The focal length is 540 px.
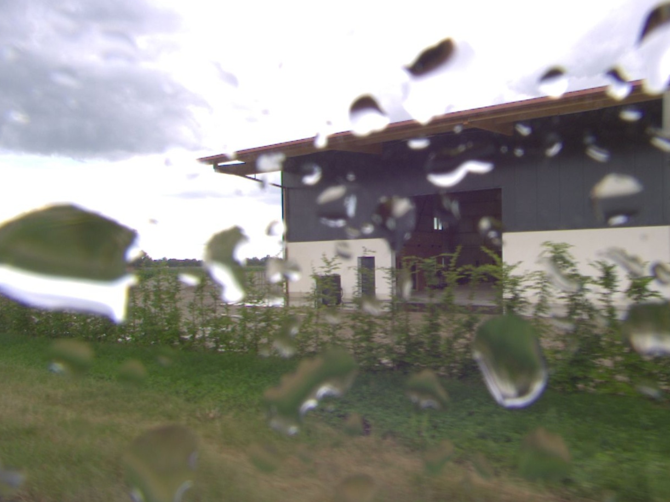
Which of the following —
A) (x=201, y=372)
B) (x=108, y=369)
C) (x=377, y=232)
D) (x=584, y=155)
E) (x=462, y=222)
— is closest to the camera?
(x=201, y=372)

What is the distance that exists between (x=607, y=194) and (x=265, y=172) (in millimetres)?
17994

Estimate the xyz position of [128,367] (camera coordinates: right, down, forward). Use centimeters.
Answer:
(-368, 204, 1017)

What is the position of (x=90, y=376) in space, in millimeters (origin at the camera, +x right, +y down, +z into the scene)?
(-4195, 2103, 9868)

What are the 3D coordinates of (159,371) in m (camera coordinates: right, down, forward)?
(-3.01, 2.03, 9.72)

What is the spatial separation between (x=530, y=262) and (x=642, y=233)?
466 centimetres

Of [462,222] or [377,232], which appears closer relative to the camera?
[377,232]

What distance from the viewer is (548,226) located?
2241cm

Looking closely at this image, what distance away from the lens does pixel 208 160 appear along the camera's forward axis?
1115 inches

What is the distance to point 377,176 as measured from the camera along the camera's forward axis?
27991 mm

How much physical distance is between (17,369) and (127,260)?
3.23 metres

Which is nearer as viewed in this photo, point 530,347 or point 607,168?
point 530,347

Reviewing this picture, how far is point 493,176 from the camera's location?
2400 centimetres

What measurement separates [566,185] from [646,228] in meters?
3.62

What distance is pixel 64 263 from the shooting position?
14798 mm

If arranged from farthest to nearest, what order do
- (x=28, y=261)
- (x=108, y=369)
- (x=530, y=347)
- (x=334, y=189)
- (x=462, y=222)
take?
(x=462, y=222) → (x=334, y=189) → (x=28, y=261) → (x=108, y=369) → (x=530, y=347)

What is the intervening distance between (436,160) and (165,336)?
1764 cm

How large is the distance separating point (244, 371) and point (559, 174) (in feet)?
58.4

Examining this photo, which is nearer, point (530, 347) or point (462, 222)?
point (530, 347)

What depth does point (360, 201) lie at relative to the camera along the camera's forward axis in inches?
1129

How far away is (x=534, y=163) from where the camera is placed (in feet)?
74.9

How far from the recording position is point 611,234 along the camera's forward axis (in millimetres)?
20780

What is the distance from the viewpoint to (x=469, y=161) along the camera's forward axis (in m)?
24.7
